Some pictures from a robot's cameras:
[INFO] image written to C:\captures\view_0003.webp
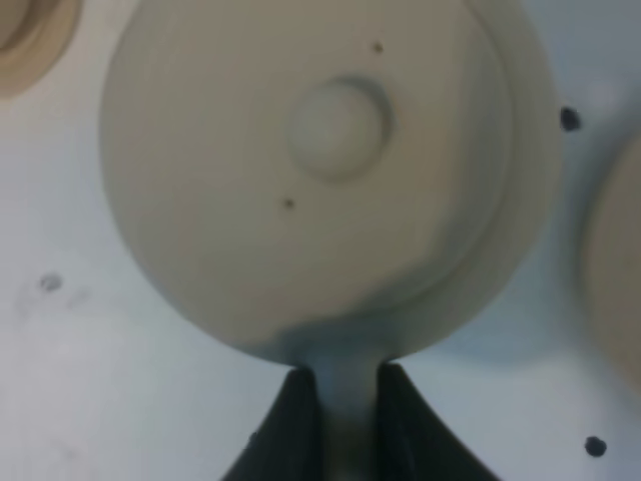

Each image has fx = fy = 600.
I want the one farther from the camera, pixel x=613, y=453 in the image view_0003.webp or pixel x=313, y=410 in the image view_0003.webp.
Farther: pixel x=613, y=453 in the image view_0003.webp

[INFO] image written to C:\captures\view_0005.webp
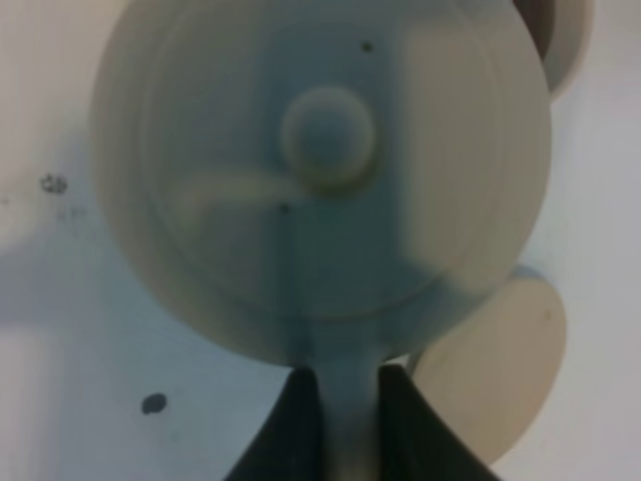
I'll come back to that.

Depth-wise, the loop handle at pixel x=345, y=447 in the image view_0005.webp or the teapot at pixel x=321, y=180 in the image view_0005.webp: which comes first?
The loop handle is the nearer one.

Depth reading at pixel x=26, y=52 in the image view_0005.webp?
Roughly 15.0 cm.

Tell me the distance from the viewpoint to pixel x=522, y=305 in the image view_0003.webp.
That's 19.9 cm.

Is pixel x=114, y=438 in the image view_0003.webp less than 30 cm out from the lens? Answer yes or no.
Yes

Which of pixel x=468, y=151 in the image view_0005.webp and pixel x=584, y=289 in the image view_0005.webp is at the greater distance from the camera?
Farther: pixel x=584, y=289 in the image view_0005.webp

